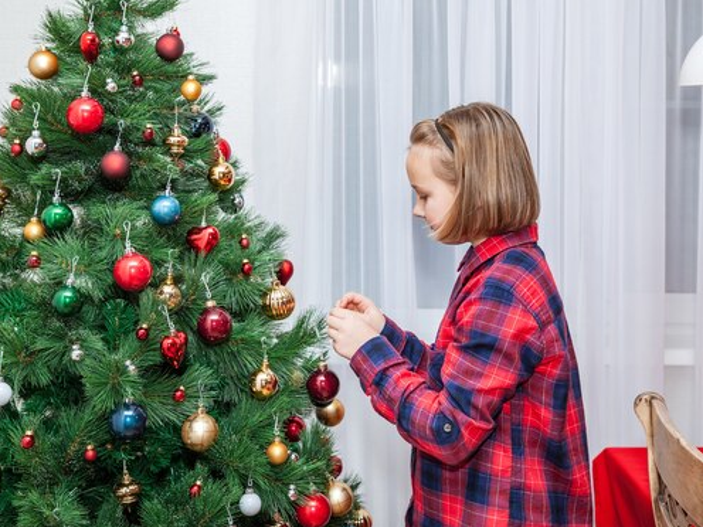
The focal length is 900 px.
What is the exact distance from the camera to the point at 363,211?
93.7 inches

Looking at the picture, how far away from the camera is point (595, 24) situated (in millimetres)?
2343

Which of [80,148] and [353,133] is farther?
[353,133]

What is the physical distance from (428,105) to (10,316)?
1383 millimetres

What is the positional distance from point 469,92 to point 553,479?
4.15 ft

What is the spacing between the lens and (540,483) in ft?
4.38

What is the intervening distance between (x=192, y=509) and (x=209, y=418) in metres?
0.14

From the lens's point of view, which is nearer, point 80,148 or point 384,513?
point 80,148

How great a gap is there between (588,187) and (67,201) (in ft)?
4.70

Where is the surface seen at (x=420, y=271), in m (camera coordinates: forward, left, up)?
(2.43, -0.18, -0.02)

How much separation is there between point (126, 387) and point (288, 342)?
1.07 ft

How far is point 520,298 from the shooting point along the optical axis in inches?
50.6

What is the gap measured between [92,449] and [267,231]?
20.4 inches

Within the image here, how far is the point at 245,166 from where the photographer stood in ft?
7.86

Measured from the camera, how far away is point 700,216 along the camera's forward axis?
2414 millimetres

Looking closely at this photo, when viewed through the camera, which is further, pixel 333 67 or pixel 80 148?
pixel 333 67

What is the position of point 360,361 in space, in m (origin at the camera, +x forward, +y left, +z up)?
(1.37, -0.01, -0.15)

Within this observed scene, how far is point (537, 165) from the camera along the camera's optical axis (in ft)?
7.75

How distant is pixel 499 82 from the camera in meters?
2.37

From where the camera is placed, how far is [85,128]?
131 cm

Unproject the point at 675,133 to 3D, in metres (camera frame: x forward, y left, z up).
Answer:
(2.44, -0.87, 0.35)
